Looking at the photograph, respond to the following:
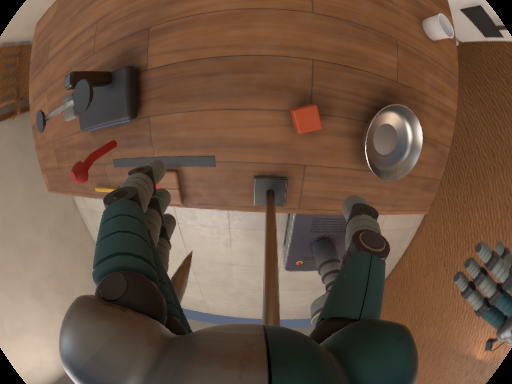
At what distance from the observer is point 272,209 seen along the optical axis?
347 mm

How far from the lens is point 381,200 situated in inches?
17.00

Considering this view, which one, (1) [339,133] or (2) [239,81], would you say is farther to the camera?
(1) [339,133]

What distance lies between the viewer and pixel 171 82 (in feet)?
1.06

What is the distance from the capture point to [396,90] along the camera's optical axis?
0.29m

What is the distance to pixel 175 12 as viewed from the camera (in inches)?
9.30

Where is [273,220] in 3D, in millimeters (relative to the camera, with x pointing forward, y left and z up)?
(317, -31, -51)

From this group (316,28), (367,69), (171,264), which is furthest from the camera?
(171,264)

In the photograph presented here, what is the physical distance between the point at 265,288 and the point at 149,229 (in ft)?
0.48

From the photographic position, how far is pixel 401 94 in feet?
0.96

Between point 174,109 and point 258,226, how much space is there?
4.232 feet

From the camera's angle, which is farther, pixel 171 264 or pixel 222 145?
pixel 171 264

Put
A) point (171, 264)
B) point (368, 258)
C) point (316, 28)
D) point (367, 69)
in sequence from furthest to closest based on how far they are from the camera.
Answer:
point (171, 264)
point (367, 69)
point (316, 28)
point (368, 258)

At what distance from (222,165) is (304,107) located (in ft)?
0.73

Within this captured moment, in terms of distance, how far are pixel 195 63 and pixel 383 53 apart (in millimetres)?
430

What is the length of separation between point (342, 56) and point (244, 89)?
0.23m

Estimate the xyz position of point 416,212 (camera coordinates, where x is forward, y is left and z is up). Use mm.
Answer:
(444, -550, -70)

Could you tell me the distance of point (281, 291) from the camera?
6.610ft

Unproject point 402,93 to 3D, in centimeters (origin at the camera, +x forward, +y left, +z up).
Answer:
(29.2, -35.9, 24.1)

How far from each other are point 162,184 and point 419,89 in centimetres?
73.0

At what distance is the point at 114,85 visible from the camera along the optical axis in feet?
0.93

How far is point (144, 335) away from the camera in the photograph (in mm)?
31

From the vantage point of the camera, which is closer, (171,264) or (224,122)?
(224,122)
